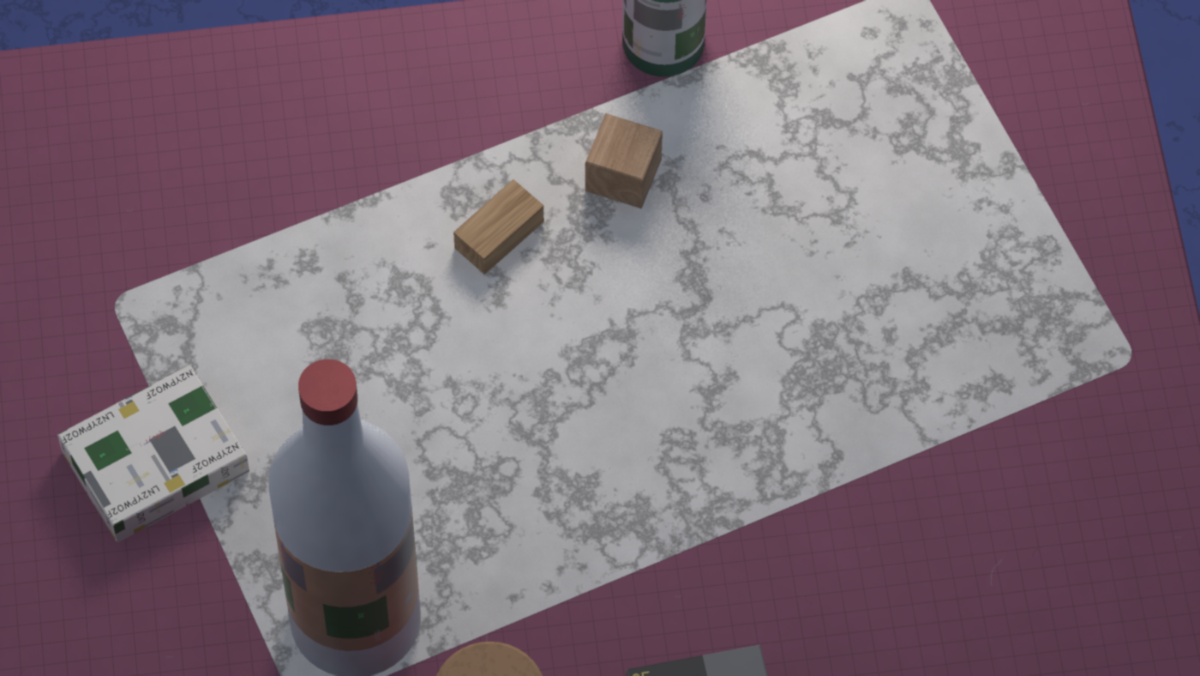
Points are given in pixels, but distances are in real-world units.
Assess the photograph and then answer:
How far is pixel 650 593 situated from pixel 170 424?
0.299 meters

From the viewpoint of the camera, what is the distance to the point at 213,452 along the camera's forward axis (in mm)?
2380

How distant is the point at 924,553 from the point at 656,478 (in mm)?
164

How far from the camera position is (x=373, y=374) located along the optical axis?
243.2cm

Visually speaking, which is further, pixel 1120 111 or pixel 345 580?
pixel 1120 111

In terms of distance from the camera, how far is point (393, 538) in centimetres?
220.2

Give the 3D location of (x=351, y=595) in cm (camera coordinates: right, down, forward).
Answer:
(-13.7, 14.2, 223.8)

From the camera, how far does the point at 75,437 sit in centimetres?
238.4

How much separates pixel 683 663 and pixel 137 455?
34.4cm

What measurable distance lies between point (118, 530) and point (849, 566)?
1.397 feet

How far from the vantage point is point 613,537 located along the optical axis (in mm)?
2384

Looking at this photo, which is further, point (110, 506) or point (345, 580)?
point (110, 506)

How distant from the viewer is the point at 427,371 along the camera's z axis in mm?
2433

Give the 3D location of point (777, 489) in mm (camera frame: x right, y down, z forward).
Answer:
(104, 89, 2399)

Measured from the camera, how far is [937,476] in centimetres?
240.3

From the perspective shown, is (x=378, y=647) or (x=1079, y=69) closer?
(x=378, y=647)

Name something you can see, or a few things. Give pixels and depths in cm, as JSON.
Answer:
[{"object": "bottle", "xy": [345, 531], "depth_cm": 217.1}]

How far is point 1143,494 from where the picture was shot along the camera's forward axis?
2.399 meters
